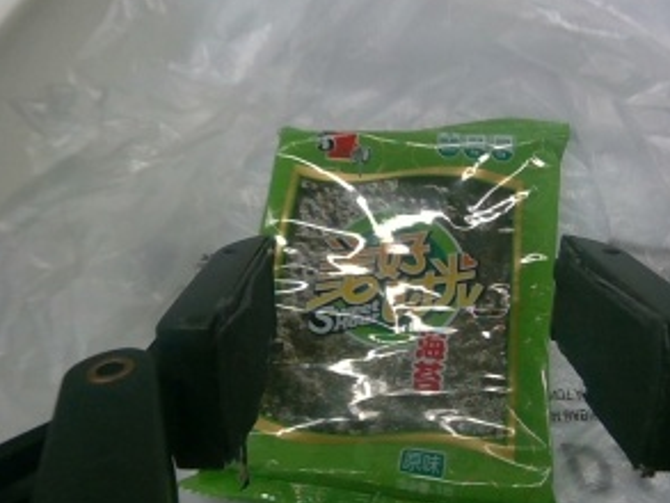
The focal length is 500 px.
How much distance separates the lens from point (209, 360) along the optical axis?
0.07m

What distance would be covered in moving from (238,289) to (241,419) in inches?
0.79

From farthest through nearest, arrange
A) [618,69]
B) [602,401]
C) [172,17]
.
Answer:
[172,17] → [618,69] → [602,401]

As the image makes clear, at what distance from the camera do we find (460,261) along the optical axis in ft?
0.54

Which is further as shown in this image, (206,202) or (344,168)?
(206,202)

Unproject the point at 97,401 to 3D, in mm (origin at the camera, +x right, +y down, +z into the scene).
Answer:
(-29, 18, 63)

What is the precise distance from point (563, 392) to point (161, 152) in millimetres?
176

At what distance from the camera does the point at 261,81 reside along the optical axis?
0.701 feet

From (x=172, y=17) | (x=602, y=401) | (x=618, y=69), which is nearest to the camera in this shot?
(x=602, y=401)

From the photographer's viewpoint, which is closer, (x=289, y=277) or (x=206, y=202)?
(x=289, y=277)

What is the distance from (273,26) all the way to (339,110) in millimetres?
45

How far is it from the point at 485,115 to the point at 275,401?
14.3 cm

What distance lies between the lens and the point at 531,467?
5.24 inches

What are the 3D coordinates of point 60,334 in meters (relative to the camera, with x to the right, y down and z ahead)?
(-0.116, 0.035, 0.220)

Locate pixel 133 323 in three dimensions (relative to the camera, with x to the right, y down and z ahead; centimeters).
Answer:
(-8.0, 2.9, 20.6)

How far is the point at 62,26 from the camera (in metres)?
0.21

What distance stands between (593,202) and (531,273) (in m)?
0.05

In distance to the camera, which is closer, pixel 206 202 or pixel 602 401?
pixel 602 401

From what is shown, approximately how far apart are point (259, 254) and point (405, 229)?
0.09m

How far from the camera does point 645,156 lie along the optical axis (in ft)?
0.57

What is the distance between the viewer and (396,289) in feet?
0.55

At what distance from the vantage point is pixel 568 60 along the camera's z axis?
17.5 cm

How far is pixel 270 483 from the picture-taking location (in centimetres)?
15.3
